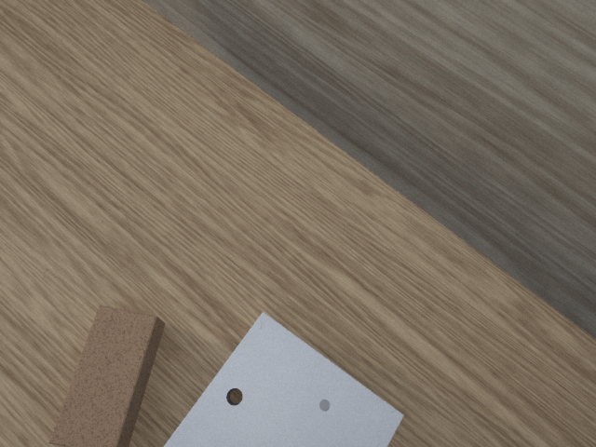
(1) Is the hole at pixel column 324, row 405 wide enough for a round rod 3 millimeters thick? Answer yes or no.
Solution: yes
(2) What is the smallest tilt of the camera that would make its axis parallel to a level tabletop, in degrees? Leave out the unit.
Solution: 67
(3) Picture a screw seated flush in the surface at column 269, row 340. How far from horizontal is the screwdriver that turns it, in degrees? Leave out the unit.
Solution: 90
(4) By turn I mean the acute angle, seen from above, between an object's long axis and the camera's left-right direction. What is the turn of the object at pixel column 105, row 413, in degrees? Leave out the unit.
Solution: 80
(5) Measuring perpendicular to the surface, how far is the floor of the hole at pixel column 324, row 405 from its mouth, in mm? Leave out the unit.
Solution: 5
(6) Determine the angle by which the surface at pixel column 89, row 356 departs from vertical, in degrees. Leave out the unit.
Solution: 90
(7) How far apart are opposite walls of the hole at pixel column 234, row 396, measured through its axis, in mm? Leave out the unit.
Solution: 9
